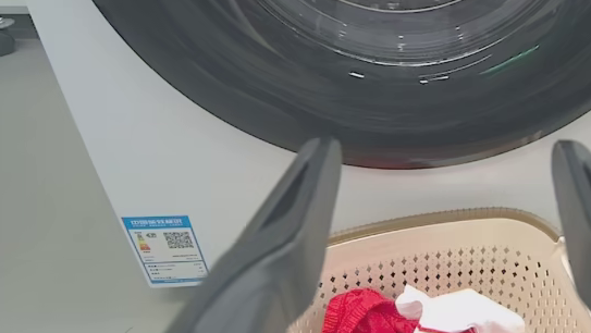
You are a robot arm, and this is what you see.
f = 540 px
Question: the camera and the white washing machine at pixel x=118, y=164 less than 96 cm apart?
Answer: yes

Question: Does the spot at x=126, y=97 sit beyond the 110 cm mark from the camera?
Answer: no

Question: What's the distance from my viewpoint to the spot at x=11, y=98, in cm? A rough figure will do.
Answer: 103 cm or so.

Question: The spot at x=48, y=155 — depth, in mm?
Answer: It's about 901 mm away.

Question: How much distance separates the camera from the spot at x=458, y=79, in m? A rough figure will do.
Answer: The spot at x=458, y=79 sits about 0.41 m away.

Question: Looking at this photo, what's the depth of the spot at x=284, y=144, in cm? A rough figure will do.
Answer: Around 46 cm.

